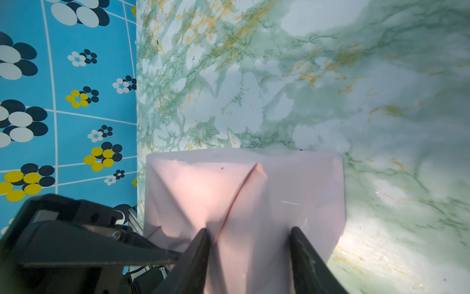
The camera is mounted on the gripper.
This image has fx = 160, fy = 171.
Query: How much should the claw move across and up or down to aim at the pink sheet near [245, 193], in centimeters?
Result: 0.0 centimetres to the left / 3.4 centimetres up.
